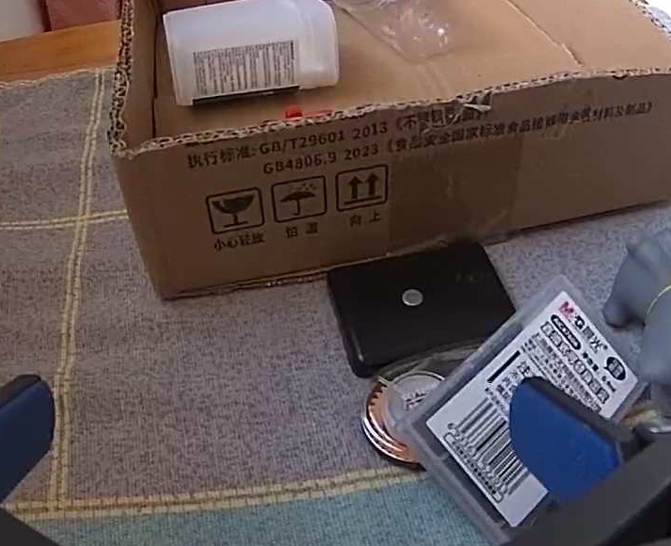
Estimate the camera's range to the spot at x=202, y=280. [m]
0.28 m
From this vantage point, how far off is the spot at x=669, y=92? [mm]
266 mm
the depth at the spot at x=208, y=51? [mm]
319 mm
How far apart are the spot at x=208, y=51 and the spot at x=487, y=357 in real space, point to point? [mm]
195 mm
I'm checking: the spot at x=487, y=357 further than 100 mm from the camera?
yes
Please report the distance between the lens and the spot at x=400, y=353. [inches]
10 in
